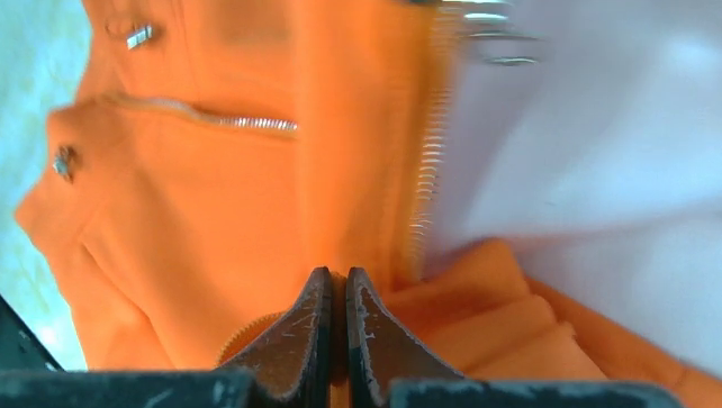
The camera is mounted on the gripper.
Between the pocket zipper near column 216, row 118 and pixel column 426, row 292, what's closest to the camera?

pixel column 426, row 292

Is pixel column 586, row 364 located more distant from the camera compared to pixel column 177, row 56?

Nope

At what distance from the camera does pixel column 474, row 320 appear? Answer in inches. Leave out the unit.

6.9

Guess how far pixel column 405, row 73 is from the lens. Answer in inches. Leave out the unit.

4.9

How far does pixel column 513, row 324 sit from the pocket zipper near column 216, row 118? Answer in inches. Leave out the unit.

7.9

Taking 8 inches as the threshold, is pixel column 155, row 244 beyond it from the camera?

Yep

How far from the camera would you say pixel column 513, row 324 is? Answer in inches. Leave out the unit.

6.9

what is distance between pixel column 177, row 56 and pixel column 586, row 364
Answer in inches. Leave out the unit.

11.2

